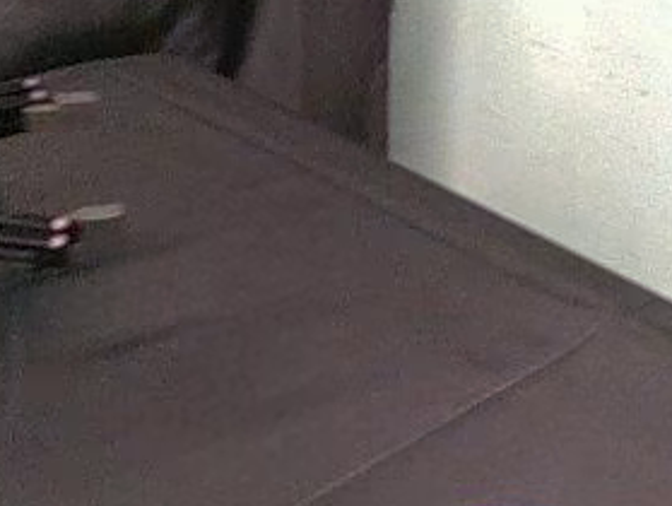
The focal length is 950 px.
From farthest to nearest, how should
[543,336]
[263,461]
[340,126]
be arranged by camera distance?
[340,126], [543,336], [263,461]

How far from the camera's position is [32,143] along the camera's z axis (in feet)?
2.411

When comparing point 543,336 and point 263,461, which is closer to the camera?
point 263,461

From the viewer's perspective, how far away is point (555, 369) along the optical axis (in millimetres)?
469

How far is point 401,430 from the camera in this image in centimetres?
43.4

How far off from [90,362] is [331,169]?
25.3cm

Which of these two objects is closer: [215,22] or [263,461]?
[263,461]

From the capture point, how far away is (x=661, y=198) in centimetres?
83.4

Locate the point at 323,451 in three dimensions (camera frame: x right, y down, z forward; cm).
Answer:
(-0.5, 9.0, 42.3)

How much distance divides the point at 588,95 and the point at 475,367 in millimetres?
468

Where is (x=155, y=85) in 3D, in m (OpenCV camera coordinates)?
(-0.158, -0.146, 0.840)

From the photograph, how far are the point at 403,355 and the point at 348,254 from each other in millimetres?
106

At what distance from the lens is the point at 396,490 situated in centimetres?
40.0

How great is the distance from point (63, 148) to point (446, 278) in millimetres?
336

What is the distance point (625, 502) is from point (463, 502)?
67 mm

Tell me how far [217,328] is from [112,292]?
0.250ft

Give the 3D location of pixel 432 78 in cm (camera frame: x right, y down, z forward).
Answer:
(10.4, -18.8, 103.7)

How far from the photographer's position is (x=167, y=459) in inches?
16.64

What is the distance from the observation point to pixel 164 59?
2.940ft

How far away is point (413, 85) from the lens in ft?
3.504

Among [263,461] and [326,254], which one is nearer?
[263,461]

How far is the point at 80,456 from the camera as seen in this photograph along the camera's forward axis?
424 millimetres

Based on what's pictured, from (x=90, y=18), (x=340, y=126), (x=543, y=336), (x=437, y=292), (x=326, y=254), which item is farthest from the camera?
(x=340, y=126)
